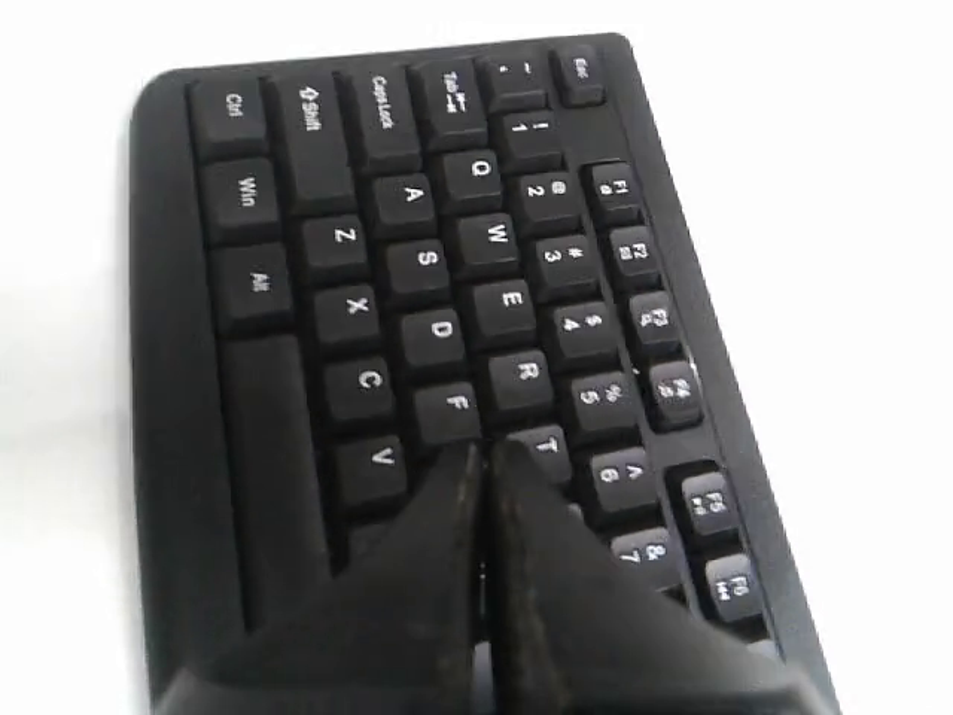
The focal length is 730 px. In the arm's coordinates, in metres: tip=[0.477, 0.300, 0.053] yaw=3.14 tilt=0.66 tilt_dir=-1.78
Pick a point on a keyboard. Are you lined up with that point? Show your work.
Keyboard: at (402, 253)
Spot straight below the gripper: (433, 537)
Error right in the picture: about -0.012 m
Error up in the picture: about 0.067 m
Picture right, in the arm's axes = (cos(yaw), sin(yaw)) = (cos(3.14), sin(3.14)) = (-1.000, 0.002)
Picture up, in the arm's axes = (-sin(yaw), cos(yaw)) = (-0.002, -1.000)
Move = error right * picture right + error up * picture up = -0.012 * (-1.000, 0.002) + 0.067 * (-0.002, -1.000) = (0.012, -0.067) m
Goal = tip + move = (0.477, 0.300) + (0.012, -0.067) = (0.489, 0.233) m
Distance to move = sqrt(0.012^2 + (-0.067)^2) = 0.068 m
Lined up (within 0.02 m)? 0.068 >= 0.02, so no
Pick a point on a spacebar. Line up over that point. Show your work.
Spacebar: at (283, 542)
Spot straight below the gripper: (433, 537)
Error right in the picture: about -0.035 m
Error up in the picture: about -0.001 m
Picture right, in the arm's axes = (cos(yaw), sin(yaw)) = (cos(3.14), sin(3.14)) = (-1.000, 0.002)
Picture up, in the arm's axes = (-sin(yaw), cos(yaw)) = (-0.002, -1.000)
Move = error right * picture right + error up * picture up = -0.035 * (-1.000, 0.002) + (-0.001) * (-0.002, -1.000) = (0.035, 0.001) m
Goal = tip + move = (0.477, 0.300) + (0.035, 0.001) = (0.512, 0.301) m
Distance to move = sqrt(0.035^2 + 0.001^2) = 0.035 m
Lined up to begin with (within 0.02 m)? 0.035 >= 0.02, so no
